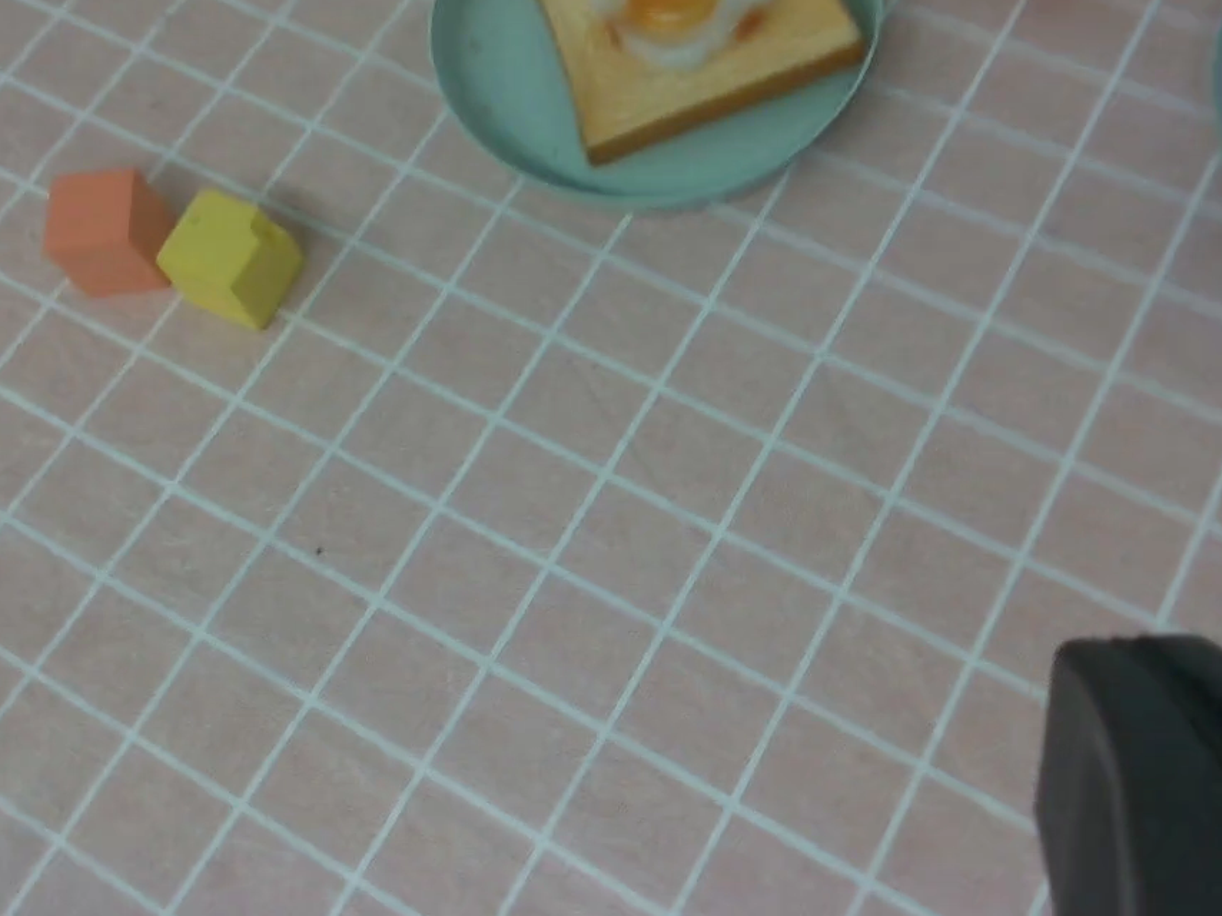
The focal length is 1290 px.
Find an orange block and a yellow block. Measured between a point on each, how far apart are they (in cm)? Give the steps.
Orange block: pixel (108, 212), depth ≈ 50.5 cm
Yellow block: pixel (228, 259), depth ≈ 49.1 cm
Difference in the image plane ≈ 5.4 cm
Depth difference = 50.5 − 49.1 = 1.4 cm
Distance = √(difference in the image plane² + depth difference²) = √(5.4² + 1.4²) = 5.6 cm
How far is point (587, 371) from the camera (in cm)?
49.5
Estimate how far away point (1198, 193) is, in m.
0.496
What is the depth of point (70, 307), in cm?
53.6
